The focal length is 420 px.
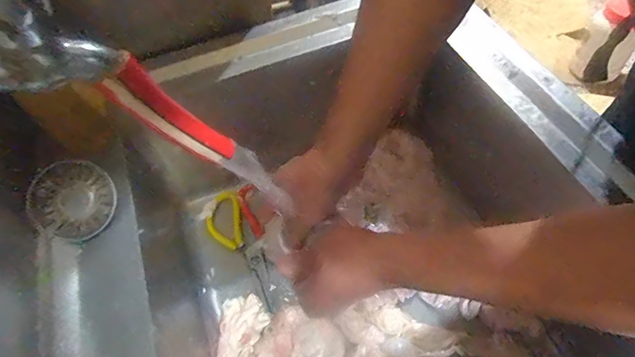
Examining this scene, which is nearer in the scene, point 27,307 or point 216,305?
point 27,307

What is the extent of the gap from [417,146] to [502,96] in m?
0.185

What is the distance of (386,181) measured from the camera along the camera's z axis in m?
0.640

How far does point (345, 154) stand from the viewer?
408 mm

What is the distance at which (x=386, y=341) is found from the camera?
1.705 ft

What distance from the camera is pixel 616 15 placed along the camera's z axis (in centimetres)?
128.6

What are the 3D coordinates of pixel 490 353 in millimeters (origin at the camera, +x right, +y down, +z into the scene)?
(207, 209, 502)

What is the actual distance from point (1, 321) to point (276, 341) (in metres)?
0.290

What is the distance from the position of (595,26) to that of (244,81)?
4.921ft

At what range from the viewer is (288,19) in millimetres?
560

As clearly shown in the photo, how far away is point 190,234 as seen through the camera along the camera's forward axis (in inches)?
24.81

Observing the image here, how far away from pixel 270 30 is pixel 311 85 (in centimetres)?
9.0

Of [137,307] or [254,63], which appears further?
[254,63]

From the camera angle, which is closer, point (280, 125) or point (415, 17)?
point (415, 17)

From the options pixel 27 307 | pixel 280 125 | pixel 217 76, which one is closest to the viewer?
pixel 27 307

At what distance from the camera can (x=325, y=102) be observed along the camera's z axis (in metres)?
0.601

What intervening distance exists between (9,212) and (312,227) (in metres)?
0.283

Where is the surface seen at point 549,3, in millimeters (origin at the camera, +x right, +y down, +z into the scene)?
(1040, -787, 1882)

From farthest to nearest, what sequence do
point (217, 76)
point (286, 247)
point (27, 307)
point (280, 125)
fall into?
point (280, 125) > point (217, 76) > point (286, 247) > point (27, 307)

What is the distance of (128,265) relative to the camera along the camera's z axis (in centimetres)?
39.2

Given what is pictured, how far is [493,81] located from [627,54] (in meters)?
1.391

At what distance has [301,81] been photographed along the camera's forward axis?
1.865 ft

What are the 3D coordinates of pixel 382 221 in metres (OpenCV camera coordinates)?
(0.097, 0.063, 0.619)
